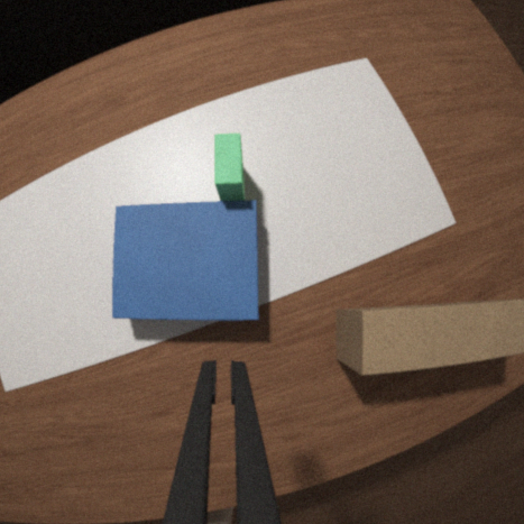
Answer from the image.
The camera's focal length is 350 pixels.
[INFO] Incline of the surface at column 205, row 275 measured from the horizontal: 0°
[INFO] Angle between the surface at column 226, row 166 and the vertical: 90°
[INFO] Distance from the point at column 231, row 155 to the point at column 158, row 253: 4.5 in
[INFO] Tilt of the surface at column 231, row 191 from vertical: 0°
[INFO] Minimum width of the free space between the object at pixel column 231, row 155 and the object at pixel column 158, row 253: 0.2 in
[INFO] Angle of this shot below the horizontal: 83°
